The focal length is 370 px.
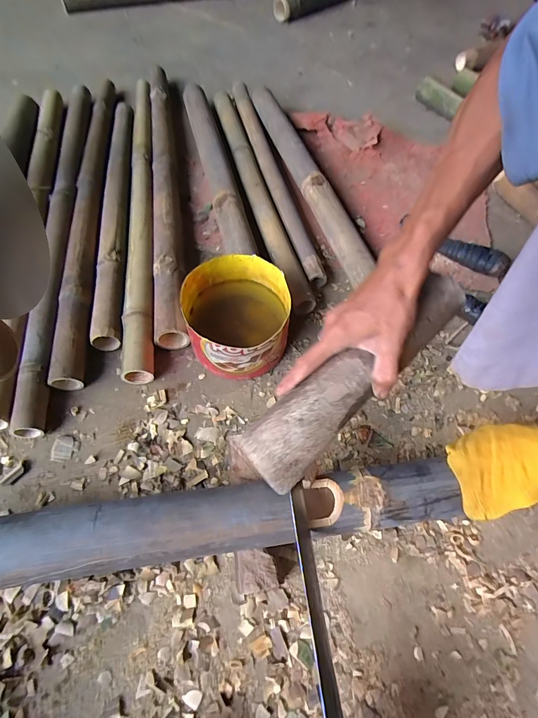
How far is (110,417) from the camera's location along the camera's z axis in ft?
1.638

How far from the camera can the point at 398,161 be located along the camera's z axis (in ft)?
2.527

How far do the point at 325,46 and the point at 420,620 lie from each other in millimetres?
1307

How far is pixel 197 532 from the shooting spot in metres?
0.346

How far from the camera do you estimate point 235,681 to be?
1.182ft

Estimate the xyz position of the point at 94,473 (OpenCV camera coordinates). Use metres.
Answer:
(-0.218, 0.144, 0.459)

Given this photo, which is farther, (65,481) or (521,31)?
(65,481)

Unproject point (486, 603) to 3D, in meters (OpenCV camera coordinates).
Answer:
(0.237, 0.266, 0.399)

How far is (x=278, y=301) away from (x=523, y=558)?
0.445 metres

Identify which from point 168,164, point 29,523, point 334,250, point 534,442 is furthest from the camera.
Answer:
point 168,164

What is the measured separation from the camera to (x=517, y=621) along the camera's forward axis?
0.394 metres

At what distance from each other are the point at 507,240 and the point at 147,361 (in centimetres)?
71.6

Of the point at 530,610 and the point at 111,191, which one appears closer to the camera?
the point at 530,610

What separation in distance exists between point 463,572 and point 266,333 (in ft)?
1.259

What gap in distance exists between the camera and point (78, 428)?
1.596 ft

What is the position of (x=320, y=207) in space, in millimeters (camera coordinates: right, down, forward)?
(92, -268, 647)

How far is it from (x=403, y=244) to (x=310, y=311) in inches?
10.30

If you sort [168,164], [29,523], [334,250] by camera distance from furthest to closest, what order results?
[168,164] > [334,250] > [29,523]

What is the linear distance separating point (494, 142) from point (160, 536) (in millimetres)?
442

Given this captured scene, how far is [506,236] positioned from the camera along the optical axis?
71.9cm

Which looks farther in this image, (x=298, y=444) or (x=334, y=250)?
(x=334, y=250)

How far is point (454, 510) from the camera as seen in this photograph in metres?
0.387

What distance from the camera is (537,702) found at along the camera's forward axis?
0.362 m
